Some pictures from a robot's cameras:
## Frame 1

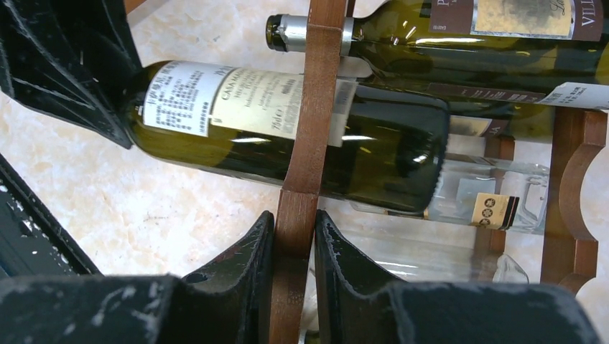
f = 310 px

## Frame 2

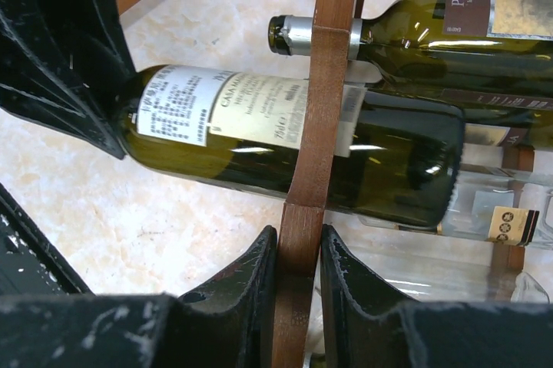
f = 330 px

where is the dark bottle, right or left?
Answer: right
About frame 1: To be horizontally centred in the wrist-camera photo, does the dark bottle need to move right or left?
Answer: left
